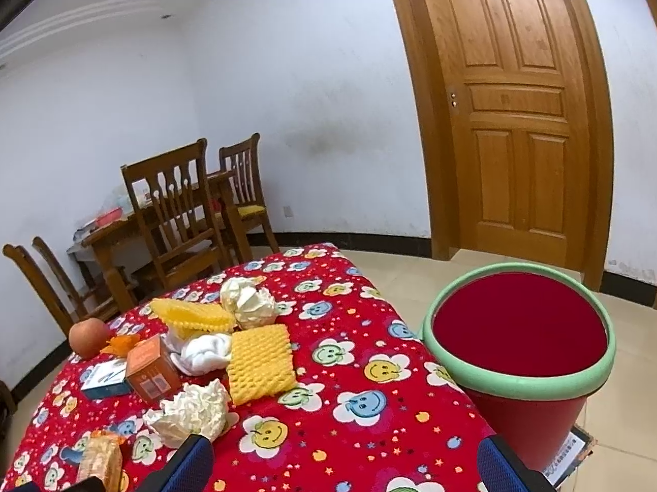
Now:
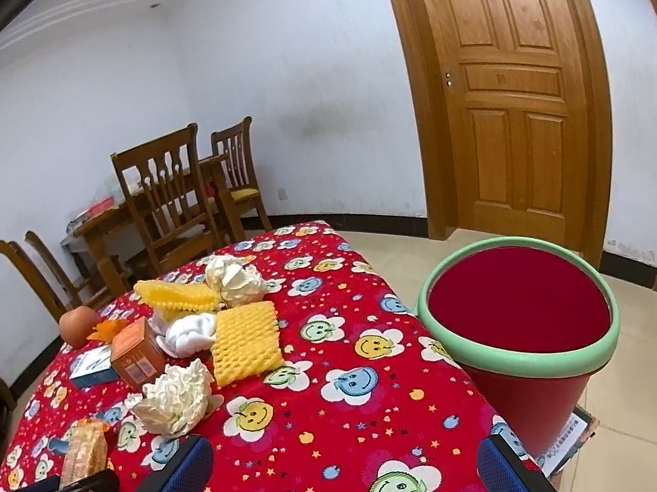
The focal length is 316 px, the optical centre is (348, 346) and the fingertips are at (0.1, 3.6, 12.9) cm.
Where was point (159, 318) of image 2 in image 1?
[174, 336]
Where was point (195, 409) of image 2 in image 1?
[214, 426]
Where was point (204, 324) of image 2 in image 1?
[219, 344]
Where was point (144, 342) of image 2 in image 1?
[160, 360]
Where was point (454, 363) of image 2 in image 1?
[457, 388]
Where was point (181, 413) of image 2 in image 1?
[199, 429]
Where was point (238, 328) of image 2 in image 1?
[253, 350]
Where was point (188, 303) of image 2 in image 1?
[204, 323]
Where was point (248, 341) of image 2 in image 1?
[263, 363]
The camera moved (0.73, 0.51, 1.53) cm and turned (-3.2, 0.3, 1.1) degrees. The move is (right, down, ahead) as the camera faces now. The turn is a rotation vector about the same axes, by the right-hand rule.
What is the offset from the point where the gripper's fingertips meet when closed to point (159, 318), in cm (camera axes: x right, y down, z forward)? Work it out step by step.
Match in image 1: (174, 336)
Lens distortion: too large to triangulate
Depth by eye ≈ 26.9 cm
Right of the camera ≈ -18.5 cm
Down from the camera ≈ -2.8 cm
From the fingertips = (right, down, depth) - fingertips = (-18.5, -2.8, 26.9) - (0.1, 3.6, 12.9) = (-18.6, -6.4, 14.0) cm
Between the fingers? no
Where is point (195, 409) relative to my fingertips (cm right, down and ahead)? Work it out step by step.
Match in image 1: (214, 426)
Lens distortion: too large to triangulate
Depth by eye ≈ 19.0 cm
Right of the camera ≈ -10.2 cm
Down from the camera ≈ 4.2 cm
From the fingertips = (right, down, depth) - fingertips = (-10.2, 4.2, 19.0) - (0.1, 3.6, 12.9) = (-10.3, 0.6, 6.1) cm
Between the fingers? no
